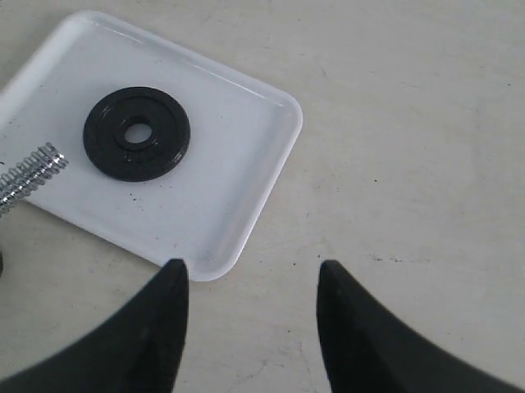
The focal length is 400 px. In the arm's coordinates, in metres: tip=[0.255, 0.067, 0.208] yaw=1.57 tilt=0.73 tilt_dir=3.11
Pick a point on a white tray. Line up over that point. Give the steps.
White tray: pixel (195, 214)
Spot straight below the gripper: (245, 319)
Offset right in the image ≈ -0.045 m
Offset up in the image ≈ 0.084 m
Image right, in the arm's axes = (cos(yaw), sin(yaw)) = (cos(1.57), sin(1.57)) = (0.001, 1.000)
Image up, in the arm's axes = (-sin(yaw), cos(yaw)) = (-1.000, 0.001)
Move = offset right * image right + offset up * image up = -0.045 * (0.001, 1.000) + 0.084 * (-1.000, 0.001) = (-0.084, -0.045) m
New position = tip + move = (0.255, 0.067) + (-0.084, -0.045) = (0.171, 0.022) m
Distance to move = sqrt((-0.084)^2 + (-0.045)^2) = 0.095 m
Lined up to begin with (within 0.02 m)? 0.095 >= 0.02, so no
